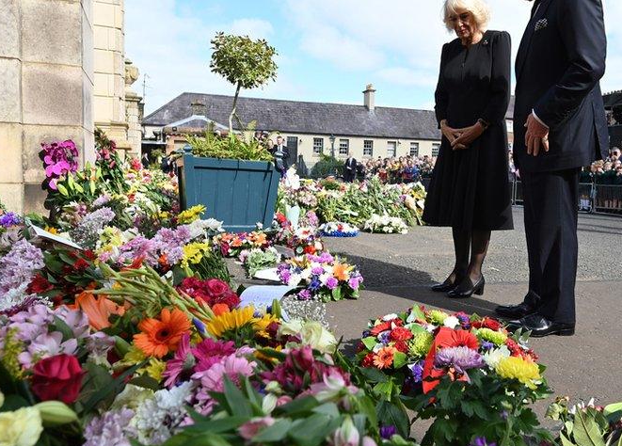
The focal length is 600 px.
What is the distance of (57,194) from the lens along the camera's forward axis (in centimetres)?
483

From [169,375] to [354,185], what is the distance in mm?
12369

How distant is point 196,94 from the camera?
62045 millimetres

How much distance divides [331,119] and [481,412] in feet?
206

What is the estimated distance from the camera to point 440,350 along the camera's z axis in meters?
1.81

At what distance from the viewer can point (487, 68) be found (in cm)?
423

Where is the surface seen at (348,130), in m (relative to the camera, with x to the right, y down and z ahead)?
(3.97, -9.77, 62.81)

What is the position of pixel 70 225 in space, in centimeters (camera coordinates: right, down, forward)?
(-145, 1, 359)

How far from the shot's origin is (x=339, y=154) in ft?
202

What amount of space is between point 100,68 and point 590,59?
9768mm

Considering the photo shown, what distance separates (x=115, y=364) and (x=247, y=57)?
24.0 metres

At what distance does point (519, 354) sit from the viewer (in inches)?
77.4

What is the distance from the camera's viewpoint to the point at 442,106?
4645 mm

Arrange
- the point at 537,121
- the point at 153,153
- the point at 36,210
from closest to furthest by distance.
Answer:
the point at 537,121
the point at 36,210
the point at 153,153

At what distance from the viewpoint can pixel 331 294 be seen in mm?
4144

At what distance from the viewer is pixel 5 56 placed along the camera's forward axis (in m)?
4.85

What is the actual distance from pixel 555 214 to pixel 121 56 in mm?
10337

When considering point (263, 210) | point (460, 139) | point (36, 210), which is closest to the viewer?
point (460, 139)

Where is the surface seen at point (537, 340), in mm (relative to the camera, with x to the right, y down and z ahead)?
(1242, 642, 3255)

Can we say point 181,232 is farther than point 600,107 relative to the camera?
No

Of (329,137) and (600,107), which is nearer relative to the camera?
(600,107)

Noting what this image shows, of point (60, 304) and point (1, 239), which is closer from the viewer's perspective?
point (60, 304)

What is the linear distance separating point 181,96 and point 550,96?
60.9m
